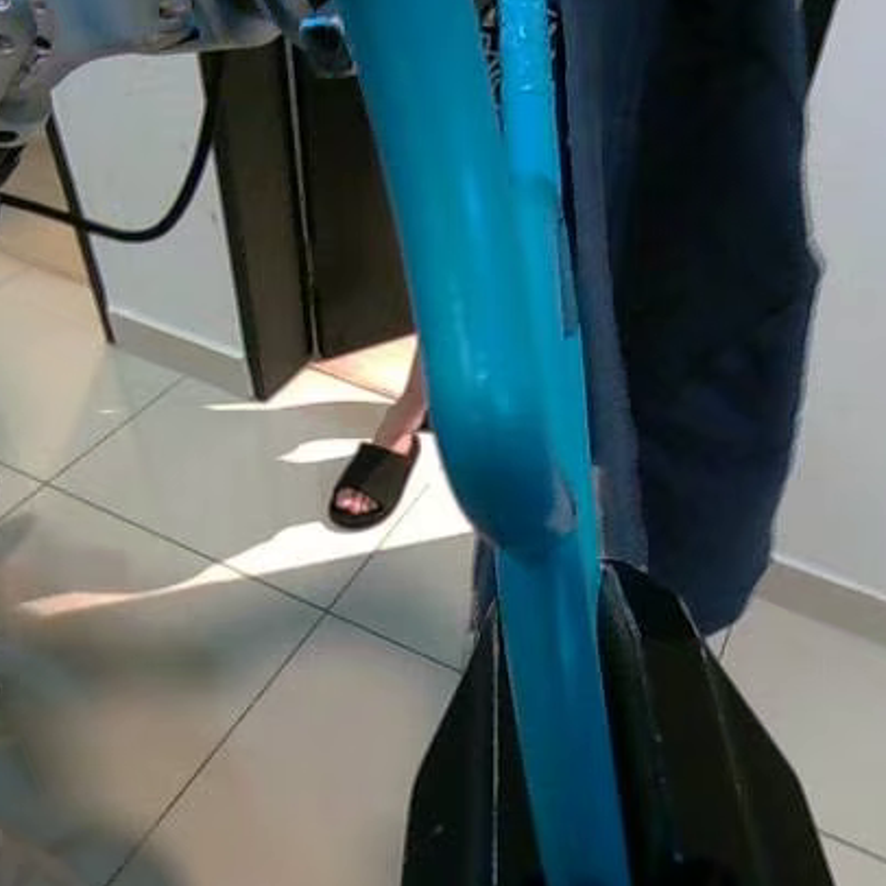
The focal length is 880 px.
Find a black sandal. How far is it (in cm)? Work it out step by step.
Position in the image: (380, 474)
Edge pixels: (347, 466), (402, 494)
Size in pixels = sqrt((402 - 347)^2 + (494 - 466)^2) = 62 px
Physical size: about 9.2 cm
Distance = focal length * physical size / size in pixels = 880 * 9.2 / 62 = 130.6 cm
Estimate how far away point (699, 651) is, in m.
0.081
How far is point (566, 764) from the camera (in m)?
0.062
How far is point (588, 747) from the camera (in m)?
0.062
